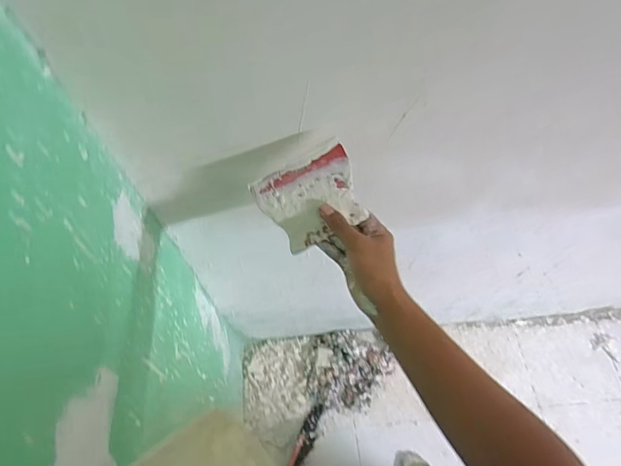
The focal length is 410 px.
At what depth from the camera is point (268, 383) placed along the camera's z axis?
1.370 metres

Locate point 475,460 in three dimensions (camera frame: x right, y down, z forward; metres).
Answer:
(0.143, 0.197, 0.355)

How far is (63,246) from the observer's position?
389mm

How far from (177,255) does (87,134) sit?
337 millimetres

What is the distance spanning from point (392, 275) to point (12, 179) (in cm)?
35.6

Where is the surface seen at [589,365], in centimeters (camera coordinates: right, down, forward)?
(95.6, 45.5, 140.3)

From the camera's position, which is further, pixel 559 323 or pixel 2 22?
pixel 559 323

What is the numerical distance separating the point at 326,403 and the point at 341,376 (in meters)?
0.097

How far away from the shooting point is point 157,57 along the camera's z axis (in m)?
0.544

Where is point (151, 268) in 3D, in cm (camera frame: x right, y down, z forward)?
(-24.0, 5.3, 61.8)

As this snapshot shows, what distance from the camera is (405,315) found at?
16.11 inches

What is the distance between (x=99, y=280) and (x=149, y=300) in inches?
5.97

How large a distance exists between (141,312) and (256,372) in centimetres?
88.2

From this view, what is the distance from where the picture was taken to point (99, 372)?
0.440 m

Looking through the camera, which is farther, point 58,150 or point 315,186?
point 315,186

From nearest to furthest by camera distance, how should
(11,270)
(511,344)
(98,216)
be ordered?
(11,270)
(98,216)
(511,344)

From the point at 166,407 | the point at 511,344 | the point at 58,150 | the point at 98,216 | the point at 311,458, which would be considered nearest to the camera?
the point at 58,150

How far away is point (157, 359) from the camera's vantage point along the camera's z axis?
61.9 centimetres

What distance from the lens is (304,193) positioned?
1.630 feet

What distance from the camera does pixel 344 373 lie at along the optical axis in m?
1.345

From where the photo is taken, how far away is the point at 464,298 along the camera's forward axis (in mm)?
1241

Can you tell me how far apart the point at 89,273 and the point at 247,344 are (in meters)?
1.053

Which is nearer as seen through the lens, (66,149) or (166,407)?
(66,149)
